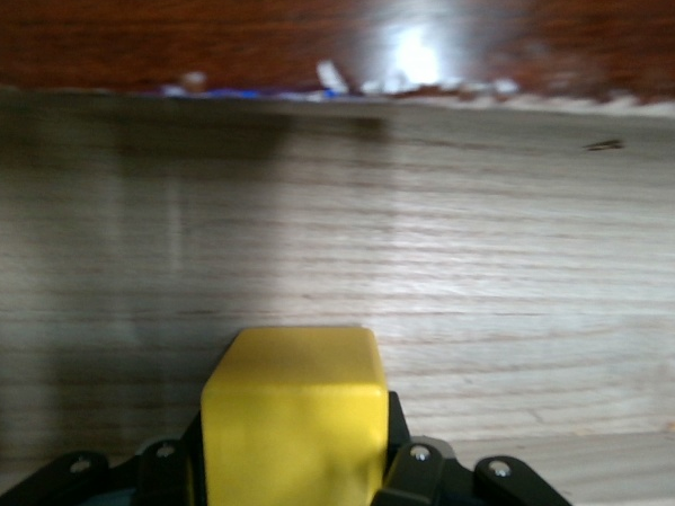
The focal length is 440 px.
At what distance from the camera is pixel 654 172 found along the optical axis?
0.581 feet

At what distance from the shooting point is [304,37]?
0.238 ft

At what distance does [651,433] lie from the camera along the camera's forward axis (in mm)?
194

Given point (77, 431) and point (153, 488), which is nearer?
point (153, 488)

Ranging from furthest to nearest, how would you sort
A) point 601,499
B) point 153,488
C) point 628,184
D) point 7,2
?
1. point 628,184
2. point 601,499
3. point 153,488
4. point 7,2

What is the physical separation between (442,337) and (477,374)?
0.075 ft

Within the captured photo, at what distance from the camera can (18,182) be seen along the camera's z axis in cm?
14.6

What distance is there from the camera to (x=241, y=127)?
153mm

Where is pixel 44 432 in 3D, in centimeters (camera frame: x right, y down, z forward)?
(-10.7, 6.6, 15.7)

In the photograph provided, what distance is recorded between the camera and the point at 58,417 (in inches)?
6.20

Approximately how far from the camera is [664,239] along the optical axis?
0.596 feet

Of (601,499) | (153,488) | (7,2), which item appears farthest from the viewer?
(601,499)

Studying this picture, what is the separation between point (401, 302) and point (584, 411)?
98 millimetres

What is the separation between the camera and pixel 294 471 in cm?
11.5

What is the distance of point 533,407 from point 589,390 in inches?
1.04

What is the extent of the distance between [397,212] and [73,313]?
0.123 metres

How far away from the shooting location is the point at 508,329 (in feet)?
0.582

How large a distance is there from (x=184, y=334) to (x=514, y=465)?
0.116m

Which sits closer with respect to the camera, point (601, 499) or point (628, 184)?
point (601, 499)

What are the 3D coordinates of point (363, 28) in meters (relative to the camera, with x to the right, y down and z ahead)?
(0.004, -0.037, 0.073)

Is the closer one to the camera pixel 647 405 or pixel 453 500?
pixel 453 500

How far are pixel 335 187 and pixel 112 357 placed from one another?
0.102m

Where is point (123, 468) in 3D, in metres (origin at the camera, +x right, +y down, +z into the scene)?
(-0.057, 0.057, 0.115)
